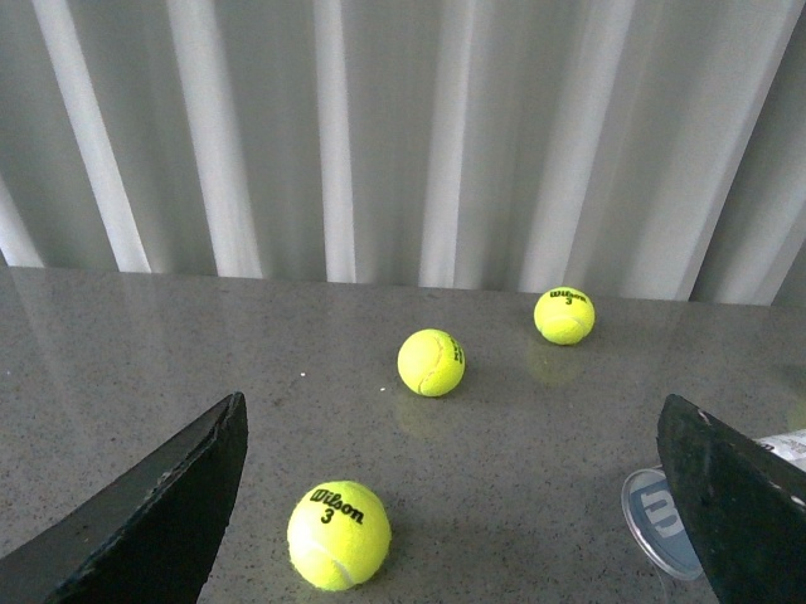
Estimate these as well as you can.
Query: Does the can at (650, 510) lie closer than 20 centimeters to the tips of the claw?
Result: No.
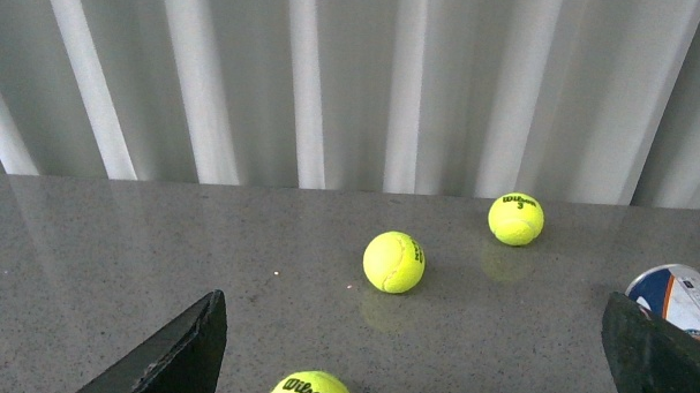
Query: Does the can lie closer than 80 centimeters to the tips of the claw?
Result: Yes.
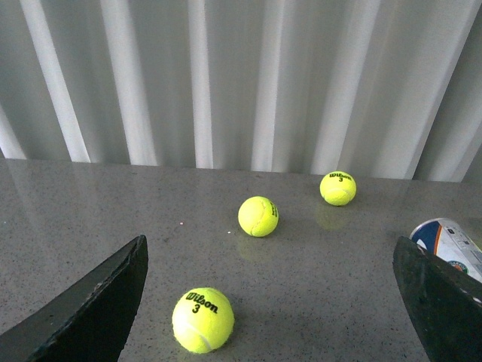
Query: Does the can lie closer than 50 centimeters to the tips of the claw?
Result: Yes.
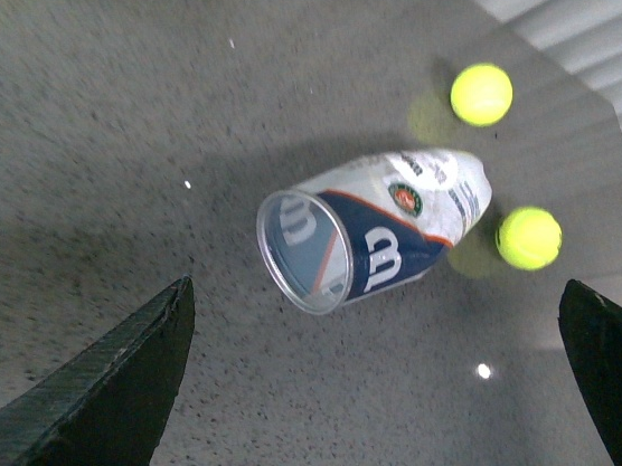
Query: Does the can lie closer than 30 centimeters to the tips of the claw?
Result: Yes.
